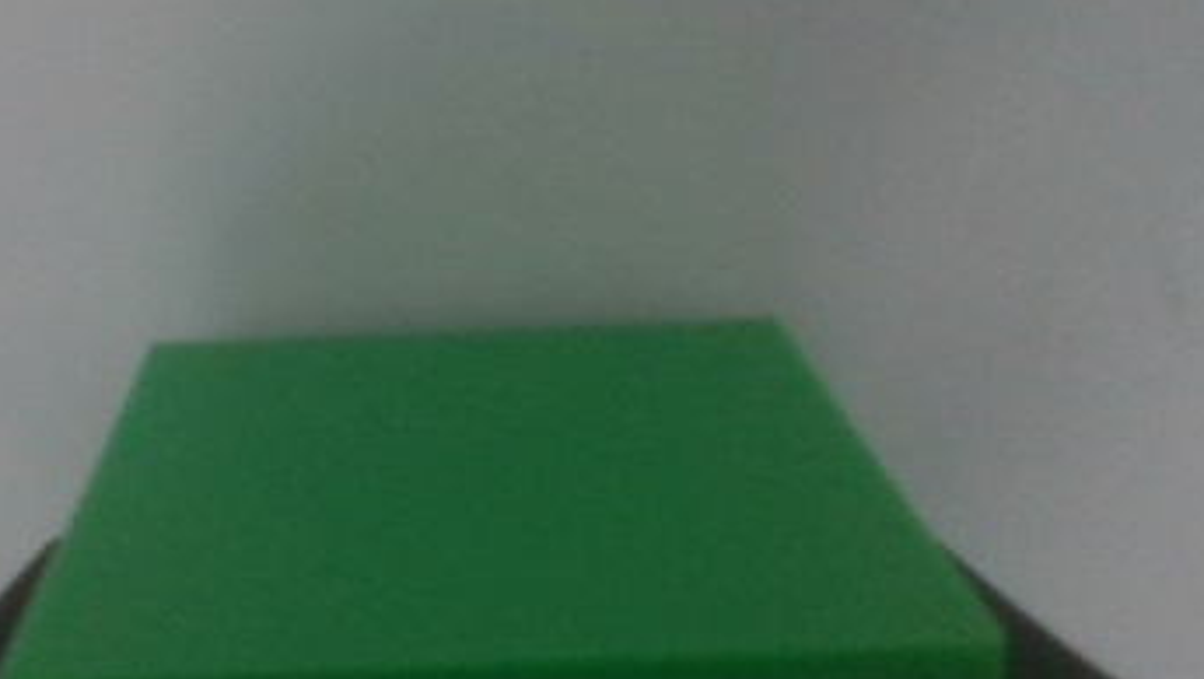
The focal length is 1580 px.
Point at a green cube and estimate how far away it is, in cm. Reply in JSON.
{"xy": [502, 610], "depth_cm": 9.0}
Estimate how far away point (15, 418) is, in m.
0.135
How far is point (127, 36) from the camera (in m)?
0.129
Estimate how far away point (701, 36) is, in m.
0.132
